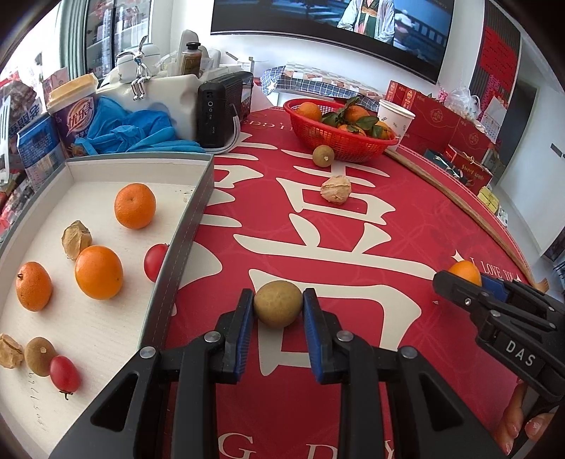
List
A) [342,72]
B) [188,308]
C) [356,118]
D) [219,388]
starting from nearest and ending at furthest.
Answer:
1. [219,388]
2. [188,308]
3. [356,118]
4. [342,72]

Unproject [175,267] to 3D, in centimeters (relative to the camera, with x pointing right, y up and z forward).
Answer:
(-5.9, -1.5, 11.6)

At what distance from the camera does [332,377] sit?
0.211 feet

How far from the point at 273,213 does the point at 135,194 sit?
11.3cm

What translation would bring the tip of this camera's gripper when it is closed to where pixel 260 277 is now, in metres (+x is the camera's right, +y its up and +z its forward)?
(-0.011, 0.011, 0.012)

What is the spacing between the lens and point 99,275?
9.3cm

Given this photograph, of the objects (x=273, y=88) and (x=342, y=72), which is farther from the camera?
(x=342, y=72)

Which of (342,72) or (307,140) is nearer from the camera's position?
(307,140)

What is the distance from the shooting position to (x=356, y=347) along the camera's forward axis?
7.1 cm

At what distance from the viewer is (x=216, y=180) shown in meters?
0.205

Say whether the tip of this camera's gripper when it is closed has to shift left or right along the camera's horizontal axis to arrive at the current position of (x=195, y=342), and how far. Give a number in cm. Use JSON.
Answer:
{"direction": "left", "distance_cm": 3.2}

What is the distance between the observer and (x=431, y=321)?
130mm

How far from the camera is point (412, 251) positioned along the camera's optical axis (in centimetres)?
17.5

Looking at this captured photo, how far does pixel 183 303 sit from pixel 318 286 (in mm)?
89

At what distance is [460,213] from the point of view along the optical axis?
0.802 ft

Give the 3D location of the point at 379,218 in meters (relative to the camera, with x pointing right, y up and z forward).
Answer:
(0.102, 0.023, 0.199)

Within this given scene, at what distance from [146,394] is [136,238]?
0.424 feet

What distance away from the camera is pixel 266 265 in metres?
0.149

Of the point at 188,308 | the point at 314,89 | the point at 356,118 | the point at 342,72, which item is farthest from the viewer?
the point at 342,72

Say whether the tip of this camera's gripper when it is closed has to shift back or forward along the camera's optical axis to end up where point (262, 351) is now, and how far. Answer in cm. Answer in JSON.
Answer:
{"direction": "back", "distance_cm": 2.0}

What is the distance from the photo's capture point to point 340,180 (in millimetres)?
189

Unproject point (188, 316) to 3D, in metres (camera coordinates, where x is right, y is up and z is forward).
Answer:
(-0.053, -0.046, 0.118)

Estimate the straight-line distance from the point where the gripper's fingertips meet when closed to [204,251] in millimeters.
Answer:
61

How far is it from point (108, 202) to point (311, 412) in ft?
0.782

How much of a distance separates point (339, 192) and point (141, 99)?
25.5 centimetres

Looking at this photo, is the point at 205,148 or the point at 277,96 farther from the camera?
the point at 277,96

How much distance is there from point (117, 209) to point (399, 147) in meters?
0.471
